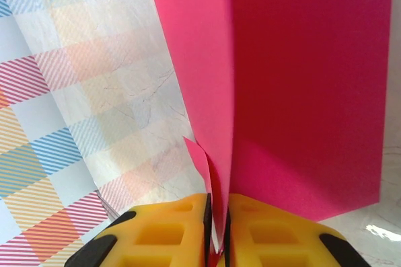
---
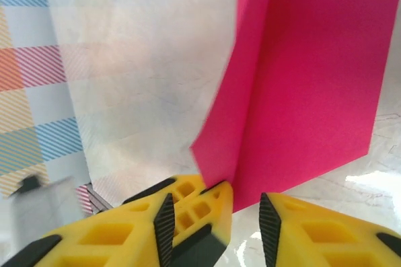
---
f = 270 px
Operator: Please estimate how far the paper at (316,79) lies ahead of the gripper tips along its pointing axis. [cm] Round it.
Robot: 7 cm
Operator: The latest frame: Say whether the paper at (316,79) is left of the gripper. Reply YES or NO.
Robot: NO
